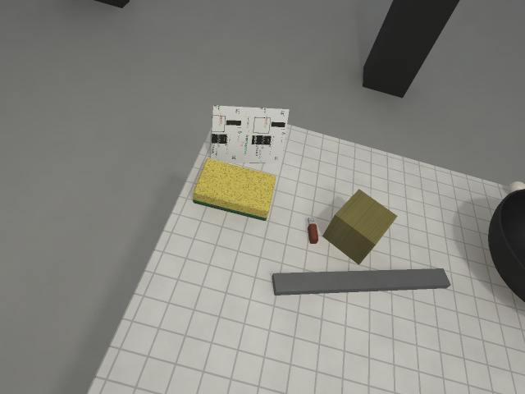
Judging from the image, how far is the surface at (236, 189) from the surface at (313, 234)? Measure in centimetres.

12

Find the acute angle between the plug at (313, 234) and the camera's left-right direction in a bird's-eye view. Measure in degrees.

87

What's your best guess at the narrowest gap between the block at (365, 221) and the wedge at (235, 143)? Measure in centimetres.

12

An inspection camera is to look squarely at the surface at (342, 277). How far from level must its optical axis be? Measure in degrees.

90

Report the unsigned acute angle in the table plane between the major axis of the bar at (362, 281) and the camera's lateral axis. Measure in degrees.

7

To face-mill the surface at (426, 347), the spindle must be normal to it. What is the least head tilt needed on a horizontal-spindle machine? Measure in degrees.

90

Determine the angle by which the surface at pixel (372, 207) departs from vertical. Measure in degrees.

90

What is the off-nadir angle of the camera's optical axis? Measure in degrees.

40

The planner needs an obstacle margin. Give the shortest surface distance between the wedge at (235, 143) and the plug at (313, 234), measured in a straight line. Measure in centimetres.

11

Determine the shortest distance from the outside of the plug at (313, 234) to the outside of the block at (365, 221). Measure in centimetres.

1

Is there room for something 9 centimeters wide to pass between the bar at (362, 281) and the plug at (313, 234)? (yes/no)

no

